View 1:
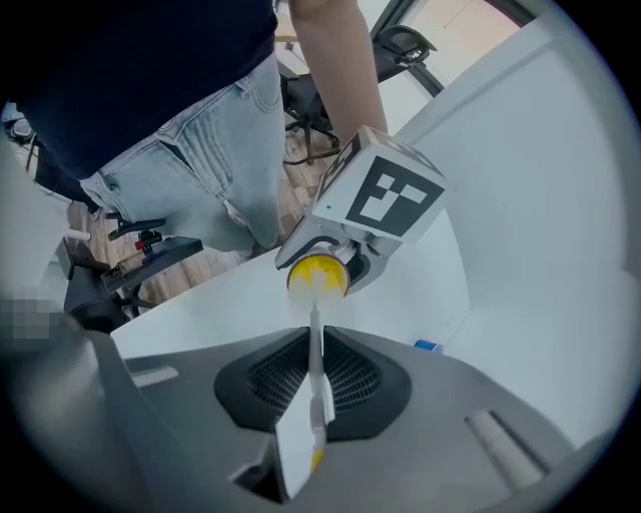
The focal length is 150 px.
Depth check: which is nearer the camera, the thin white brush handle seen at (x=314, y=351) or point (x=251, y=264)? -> The thin white brush handle seen at (x=314, y=351)
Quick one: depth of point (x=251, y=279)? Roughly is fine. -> Roughly 31 centimeters
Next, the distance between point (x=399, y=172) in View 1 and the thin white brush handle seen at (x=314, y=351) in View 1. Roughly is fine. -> Roughly 13 centimeters
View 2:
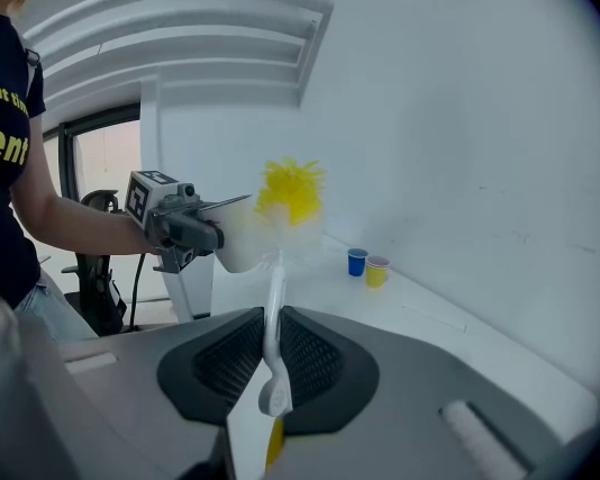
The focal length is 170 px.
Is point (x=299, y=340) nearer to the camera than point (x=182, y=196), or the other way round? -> Point (x=299, y=340)
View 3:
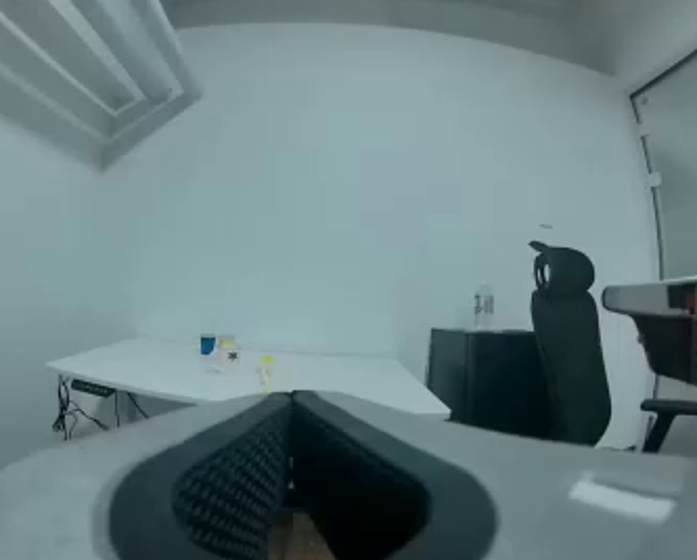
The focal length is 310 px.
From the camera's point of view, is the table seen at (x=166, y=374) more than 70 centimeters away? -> Yes
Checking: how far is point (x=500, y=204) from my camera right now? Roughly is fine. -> Roughly 156 centimeters
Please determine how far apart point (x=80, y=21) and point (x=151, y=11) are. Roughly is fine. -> Roughly 36 centimeters
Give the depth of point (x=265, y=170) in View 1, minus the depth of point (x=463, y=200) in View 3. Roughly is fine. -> -126 centimeters
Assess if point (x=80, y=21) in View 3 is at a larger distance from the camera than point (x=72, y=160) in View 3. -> No
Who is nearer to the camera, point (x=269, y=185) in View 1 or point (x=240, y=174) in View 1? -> Point (x=240, y=174) in View 1
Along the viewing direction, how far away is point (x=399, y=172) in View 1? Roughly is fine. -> Roughly 7 centimeters
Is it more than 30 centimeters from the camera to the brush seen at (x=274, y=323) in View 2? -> No
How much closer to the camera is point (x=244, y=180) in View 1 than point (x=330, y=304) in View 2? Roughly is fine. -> 21 centimeters
